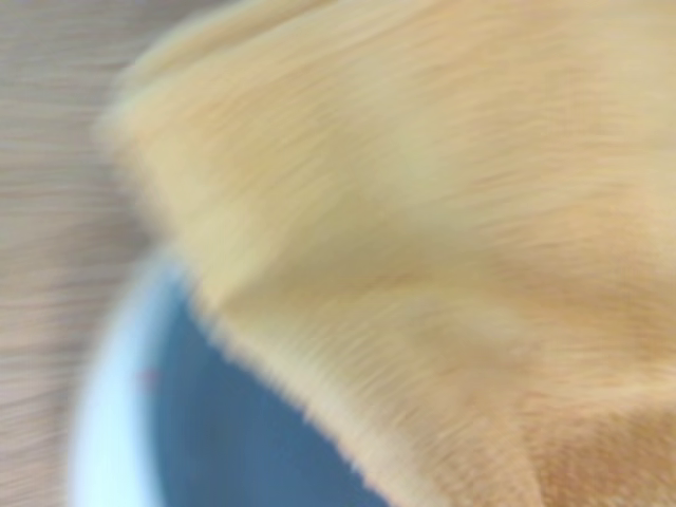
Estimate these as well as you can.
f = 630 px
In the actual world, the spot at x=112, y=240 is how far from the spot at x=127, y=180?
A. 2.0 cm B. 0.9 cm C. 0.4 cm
A
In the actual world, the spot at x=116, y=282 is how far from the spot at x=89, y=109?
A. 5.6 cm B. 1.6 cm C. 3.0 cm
A
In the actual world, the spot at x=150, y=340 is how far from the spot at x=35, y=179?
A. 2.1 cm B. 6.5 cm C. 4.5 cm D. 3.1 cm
B
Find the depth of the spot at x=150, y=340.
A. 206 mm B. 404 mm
A
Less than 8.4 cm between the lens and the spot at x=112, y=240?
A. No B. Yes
A
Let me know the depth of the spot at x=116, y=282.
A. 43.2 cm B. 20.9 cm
B
